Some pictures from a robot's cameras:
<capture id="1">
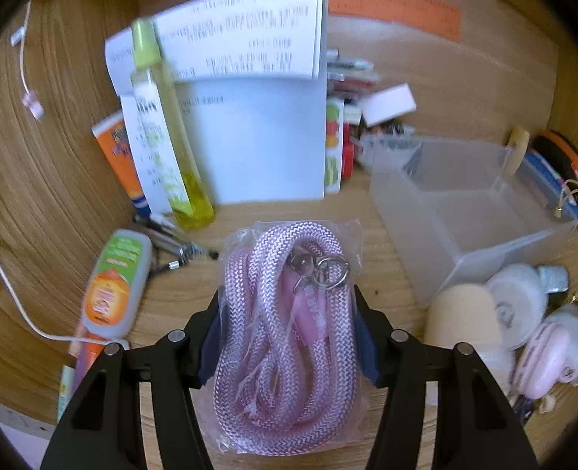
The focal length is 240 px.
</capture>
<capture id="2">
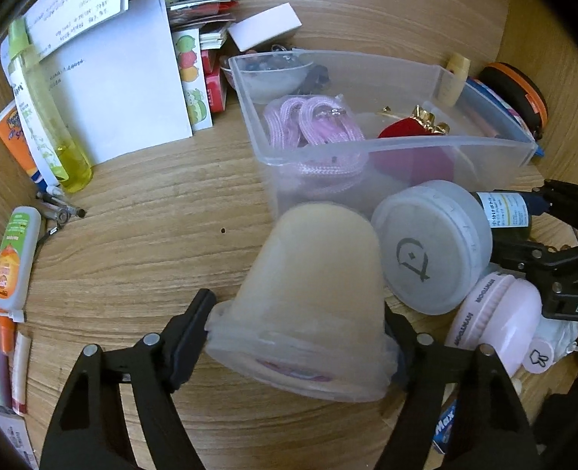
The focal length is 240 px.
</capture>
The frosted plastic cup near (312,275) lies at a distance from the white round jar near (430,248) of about 6 cm.
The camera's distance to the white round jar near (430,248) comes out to 9 cm.
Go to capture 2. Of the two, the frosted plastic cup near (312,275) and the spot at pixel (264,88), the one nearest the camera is the frosted plastic cup near (312,275).
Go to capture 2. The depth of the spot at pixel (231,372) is 10 cm.
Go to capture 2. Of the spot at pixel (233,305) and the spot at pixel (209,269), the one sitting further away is the spot at pixel (209,269).
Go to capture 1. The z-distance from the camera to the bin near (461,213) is 24 cm.
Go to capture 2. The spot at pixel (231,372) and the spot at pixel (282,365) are 6 cm apart.
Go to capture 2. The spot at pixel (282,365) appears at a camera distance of 6 cm.
